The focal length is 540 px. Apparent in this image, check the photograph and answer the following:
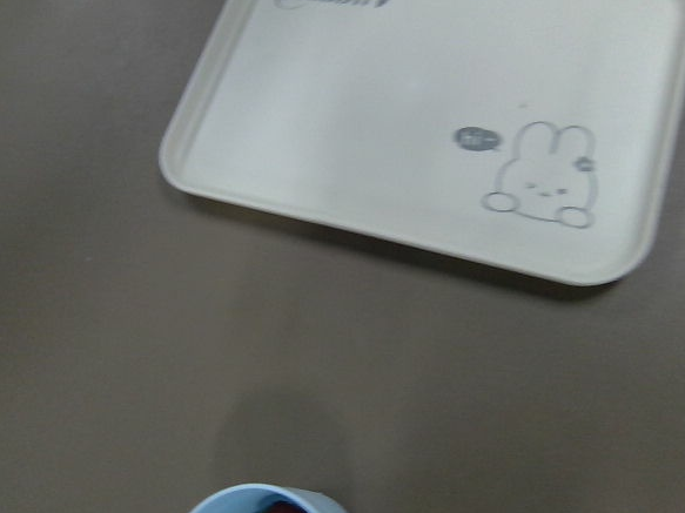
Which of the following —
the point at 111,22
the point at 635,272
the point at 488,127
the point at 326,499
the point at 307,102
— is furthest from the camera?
the point at 111,22

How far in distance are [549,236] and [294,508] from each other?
7.83 inches

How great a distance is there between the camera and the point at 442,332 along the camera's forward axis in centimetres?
30.5

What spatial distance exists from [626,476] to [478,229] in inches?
5.76

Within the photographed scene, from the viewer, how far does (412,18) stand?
37.4 centimetres

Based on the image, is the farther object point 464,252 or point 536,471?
point 464,252

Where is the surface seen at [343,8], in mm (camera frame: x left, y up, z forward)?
(-1, 177, 389)

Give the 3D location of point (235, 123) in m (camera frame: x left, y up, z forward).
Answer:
(0.074, 0.092, 0.378)

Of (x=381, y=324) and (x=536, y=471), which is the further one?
(x=381, y=324)

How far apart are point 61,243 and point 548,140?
0.33 m

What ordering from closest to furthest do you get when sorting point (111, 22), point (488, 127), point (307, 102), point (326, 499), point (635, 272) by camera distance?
1. point (326, 499)
2. point (635, 272)
3. point (488, 127)
4. point (307, 102)
5. point (111, 22)

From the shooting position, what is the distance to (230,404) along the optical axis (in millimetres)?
318

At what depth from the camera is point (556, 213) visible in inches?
12.21

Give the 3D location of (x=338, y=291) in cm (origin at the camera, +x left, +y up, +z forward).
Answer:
(0.2, -2.1, 32.5)

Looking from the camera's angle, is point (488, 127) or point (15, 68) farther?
point (15, 68)

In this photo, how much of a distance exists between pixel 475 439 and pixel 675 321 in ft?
0.39

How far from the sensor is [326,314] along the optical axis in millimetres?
322

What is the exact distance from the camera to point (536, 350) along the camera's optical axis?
291 millimetres

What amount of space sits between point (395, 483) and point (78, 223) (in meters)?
0.28

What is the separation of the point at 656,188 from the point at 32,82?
0.45 m

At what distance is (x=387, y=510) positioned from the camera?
282 millimetres

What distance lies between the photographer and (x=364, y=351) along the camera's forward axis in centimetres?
31.1

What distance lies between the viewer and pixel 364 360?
1.013 ft
